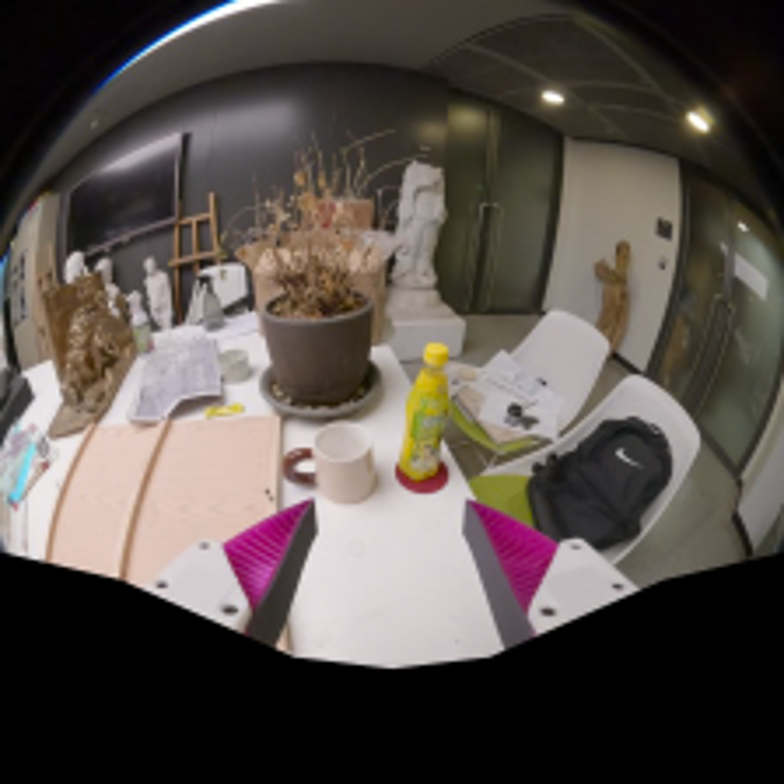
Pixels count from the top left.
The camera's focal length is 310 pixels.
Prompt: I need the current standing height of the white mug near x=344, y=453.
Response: In this pose, the height of the white mug near x=344, y=453 is 0.092 m.

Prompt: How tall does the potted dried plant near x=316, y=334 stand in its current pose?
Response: In this pose, the height of the potted dried plant near x=316, y=334 is 0.322 m.

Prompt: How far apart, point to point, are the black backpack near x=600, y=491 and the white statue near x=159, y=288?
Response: Taking depth into account, the black backpack near x=600, y=491 and the white statue near x=159, y=288 are 2.919 m apart.

